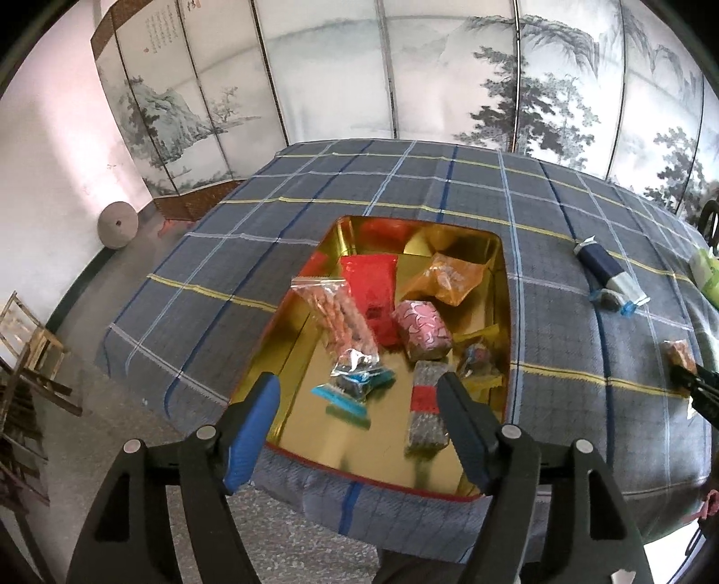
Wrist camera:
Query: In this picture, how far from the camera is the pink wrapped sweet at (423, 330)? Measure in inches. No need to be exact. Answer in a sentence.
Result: It's about 8 inches away.
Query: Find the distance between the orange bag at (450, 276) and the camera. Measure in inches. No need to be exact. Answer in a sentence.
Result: I'd say 9 inches.
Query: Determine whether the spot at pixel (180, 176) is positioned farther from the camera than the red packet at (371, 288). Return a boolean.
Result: True
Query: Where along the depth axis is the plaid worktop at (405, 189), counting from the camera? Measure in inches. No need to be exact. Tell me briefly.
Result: Roughly 16 inches from the viewpoint.
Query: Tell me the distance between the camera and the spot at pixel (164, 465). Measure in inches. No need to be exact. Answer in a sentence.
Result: It's roughly 2 inches from the lens.
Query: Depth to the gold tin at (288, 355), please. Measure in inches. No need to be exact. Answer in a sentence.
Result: I'd estimate 9 inches.
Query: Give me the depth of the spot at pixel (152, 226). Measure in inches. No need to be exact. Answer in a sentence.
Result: The camera is 80 inches from the spot at pixel (152, 226).
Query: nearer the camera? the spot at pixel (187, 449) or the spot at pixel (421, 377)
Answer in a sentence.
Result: The nearer one is the spot at pixel (187, 449).
